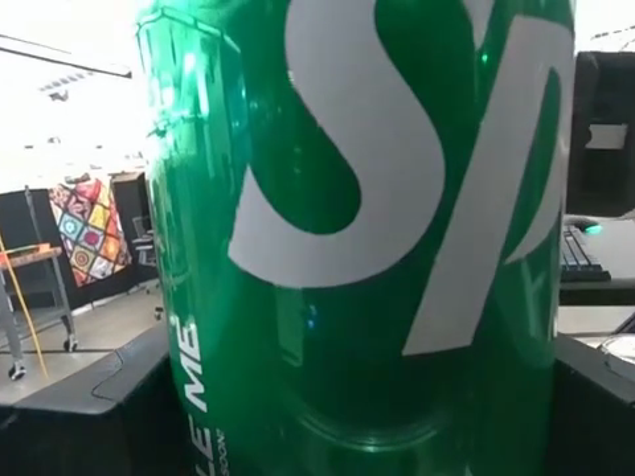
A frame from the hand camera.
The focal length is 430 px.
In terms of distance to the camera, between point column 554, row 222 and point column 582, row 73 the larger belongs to point column 582, row 73.
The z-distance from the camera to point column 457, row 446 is 63 millimeters.
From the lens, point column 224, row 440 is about 65 millimeters away.
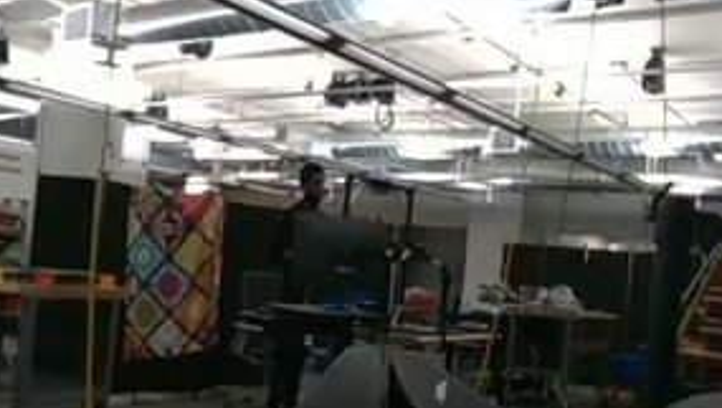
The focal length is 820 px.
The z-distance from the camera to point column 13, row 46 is 5424 millimeters.
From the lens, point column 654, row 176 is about 5726 millimeters away.
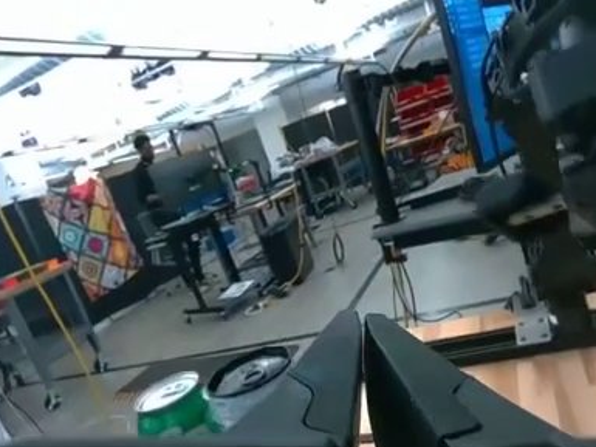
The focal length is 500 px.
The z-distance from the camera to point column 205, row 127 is 5452 millimeters.
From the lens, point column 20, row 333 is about 4105 millimeters away.
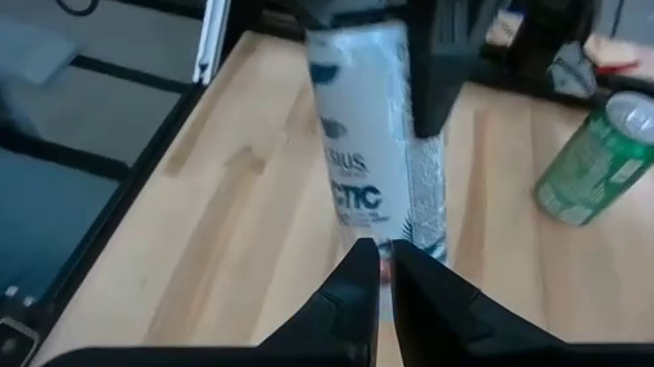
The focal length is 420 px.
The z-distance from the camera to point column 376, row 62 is 159 millimeters.
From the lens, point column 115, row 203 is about 379 millimeters away.
